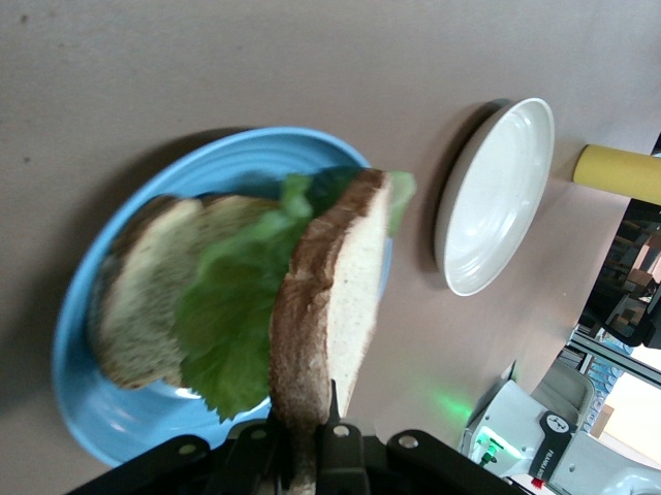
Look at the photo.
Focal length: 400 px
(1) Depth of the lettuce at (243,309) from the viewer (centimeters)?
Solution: 17.0 cm.
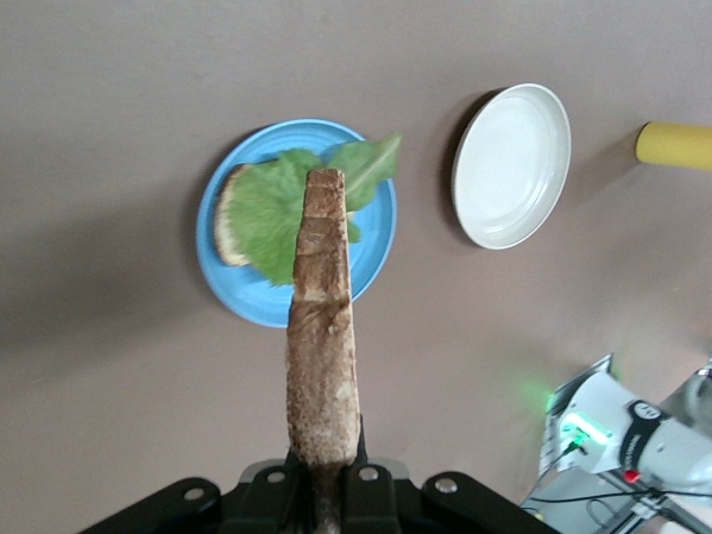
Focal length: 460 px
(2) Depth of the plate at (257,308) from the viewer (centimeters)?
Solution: 44.0 cm.
